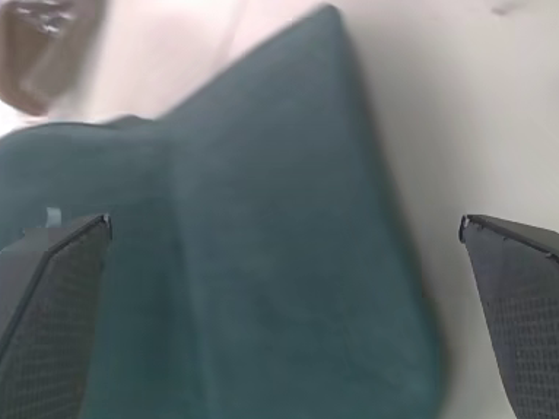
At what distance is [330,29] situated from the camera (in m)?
0.158

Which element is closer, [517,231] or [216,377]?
[517,231]

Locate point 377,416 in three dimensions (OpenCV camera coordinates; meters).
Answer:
(0.022, 0.048, 0.137)

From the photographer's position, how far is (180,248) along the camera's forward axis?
17.9 cm

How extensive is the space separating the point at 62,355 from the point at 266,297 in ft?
0.274

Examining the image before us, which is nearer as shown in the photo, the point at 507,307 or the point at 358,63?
the point at 507,307

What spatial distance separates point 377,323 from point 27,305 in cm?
9.0

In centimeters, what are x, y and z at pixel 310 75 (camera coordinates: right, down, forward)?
(0.8, -3.7, 15.7)

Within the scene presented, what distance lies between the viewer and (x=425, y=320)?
0.438ft

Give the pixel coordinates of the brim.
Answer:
(279,386)

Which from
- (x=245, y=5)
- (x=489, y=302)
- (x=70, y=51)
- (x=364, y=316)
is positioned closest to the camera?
(x=489, y=302)

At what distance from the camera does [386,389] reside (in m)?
0.135

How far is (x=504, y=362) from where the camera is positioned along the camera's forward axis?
96 mm

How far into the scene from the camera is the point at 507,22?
0.139m

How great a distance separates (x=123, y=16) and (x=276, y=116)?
22.7 cm

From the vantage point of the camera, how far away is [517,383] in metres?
0.093

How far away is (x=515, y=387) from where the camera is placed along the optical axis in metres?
0.094

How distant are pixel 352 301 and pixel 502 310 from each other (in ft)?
0.164
